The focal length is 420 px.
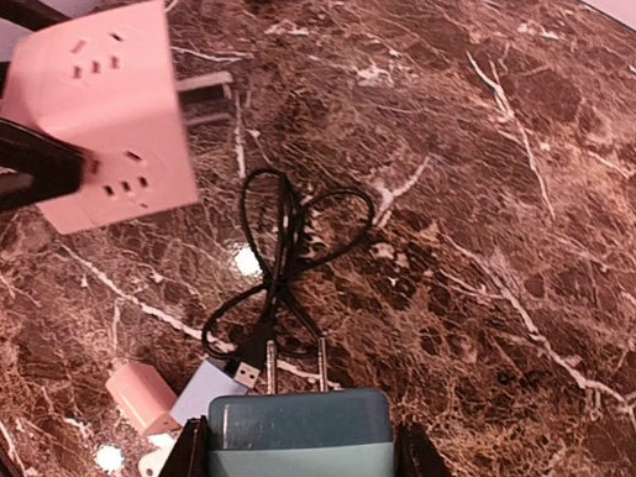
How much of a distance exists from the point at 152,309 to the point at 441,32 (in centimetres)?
34.9

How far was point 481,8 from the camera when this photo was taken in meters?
0.364

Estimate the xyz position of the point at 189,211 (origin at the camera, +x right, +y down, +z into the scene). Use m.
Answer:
(-0.100, -0.021, 0.321)

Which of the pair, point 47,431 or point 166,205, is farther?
point 47,431

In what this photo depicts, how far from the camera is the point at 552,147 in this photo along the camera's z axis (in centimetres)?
30.1

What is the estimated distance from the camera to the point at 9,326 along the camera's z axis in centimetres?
30.6

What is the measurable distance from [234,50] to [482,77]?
234 mm

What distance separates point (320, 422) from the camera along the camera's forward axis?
0.082 metres

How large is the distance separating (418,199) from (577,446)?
0.692 feet

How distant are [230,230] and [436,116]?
0.609ft

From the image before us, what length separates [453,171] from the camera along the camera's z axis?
11.98 inches

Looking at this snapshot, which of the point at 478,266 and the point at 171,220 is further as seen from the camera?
the point at 171,220

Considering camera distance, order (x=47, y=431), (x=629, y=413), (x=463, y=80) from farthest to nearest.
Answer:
(x=463, y=80) → (x=47, y=431) → (x=629, y=413)

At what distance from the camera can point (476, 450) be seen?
235mm

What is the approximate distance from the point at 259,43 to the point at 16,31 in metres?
0.355

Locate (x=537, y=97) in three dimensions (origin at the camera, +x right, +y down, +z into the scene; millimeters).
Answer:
(191, -122, 319)

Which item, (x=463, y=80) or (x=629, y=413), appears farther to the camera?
(x=463, y=80)

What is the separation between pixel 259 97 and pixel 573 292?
0.296 metres

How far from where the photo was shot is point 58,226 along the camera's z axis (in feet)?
0.462

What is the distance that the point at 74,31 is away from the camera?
0.120 m

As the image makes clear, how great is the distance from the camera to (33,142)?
9.7 centimetres

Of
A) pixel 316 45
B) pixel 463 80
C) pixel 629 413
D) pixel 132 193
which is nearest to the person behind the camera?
pixel 132 193

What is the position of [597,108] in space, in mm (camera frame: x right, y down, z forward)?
(249, -115, 309)
